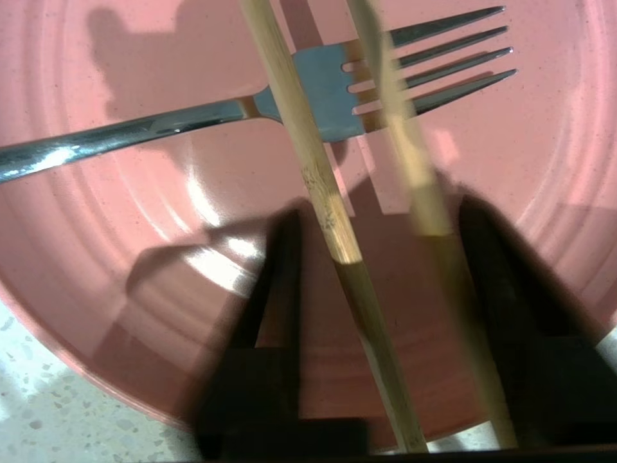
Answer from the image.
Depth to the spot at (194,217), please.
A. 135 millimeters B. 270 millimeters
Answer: A
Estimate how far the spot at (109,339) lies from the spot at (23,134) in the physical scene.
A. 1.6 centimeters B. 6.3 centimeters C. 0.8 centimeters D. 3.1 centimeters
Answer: B
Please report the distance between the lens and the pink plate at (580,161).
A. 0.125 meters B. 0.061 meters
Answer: A
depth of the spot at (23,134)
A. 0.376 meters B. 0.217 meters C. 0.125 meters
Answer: C
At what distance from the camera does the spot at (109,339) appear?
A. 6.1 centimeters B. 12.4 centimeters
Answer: B
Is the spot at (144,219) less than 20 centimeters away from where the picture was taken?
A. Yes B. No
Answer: A
